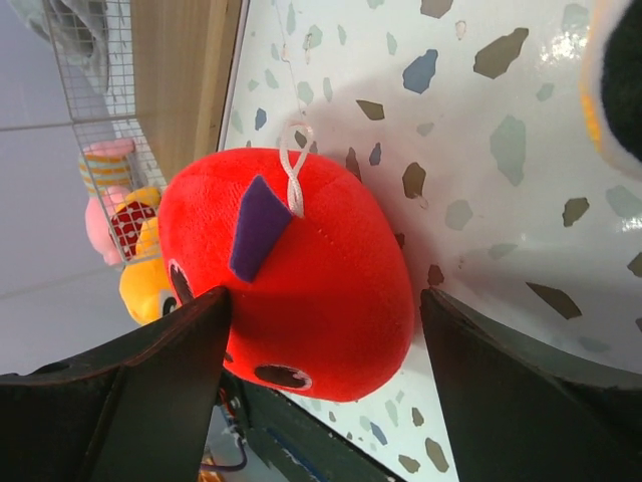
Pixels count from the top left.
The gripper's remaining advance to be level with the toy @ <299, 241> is 0.6 centimeters.
